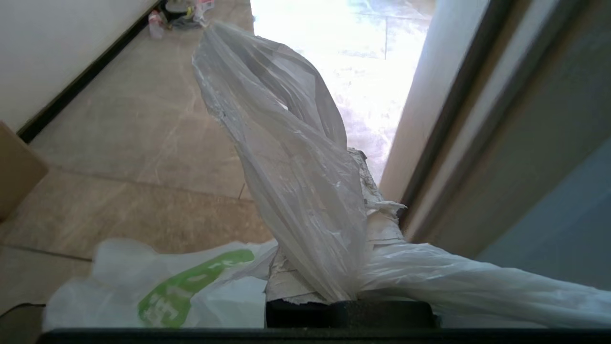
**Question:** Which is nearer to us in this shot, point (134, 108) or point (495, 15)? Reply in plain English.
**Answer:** Between point (134, 108) and point (495, 15), the one more in the foreground is point (495, 15).

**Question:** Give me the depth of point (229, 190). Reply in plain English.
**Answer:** Point (229, 190) sits 91.9 cm from the camera.

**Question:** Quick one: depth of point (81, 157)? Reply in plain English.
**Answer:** The depth of point (81, 157) is 98.9 cm.

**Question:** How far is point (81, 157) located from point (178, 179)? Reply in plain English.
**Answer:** Point (81, 157) and point (178, 179) are 34.9 cm apart.

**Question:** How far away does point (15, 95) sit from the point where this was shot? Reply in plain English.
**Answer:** In this image, the depth of point (15, 95) is roughly 97.9 cm.

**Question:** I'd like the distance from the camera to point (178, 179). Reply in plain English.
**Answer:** The z-distance from the camera to point (178, 179) is 94.0 cm.

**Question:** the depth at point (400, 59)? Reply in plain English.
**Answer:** The photo places point (400, 59) at a depth of 136.6 cm.

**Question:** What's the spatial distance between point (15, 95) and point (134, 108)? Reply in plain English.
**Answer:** The distance of point (15, 95) from point (134, 108) is about 33.3 cm.

